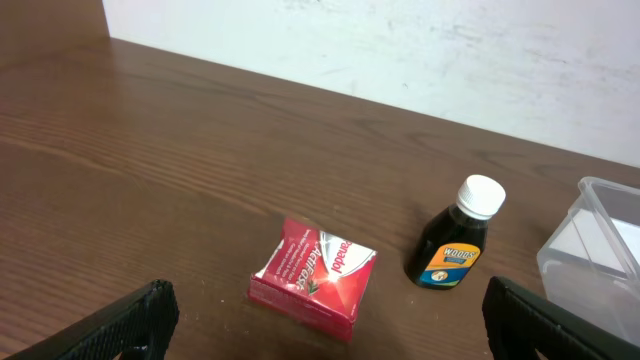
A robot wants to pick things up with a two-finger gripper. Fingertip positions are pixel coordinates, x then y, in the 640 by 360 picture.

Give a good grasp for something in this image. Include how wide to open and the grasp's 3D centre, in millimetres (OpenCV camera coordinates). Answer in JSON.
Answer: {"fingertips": [[277, 232], [282, 323]], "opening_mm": 90, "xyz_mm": [-36, 78, 274]}

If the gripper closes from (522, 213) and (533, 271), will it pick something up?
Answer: No

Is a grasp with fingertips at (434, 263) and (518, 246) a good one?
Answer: No

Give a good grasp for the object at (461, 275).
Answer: [[437, 204], [499, 220]]

